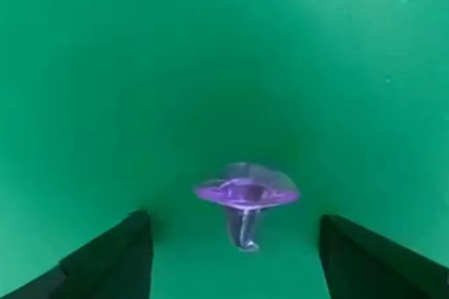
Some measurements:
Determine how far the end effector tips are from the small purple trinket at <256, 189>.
1.6cm

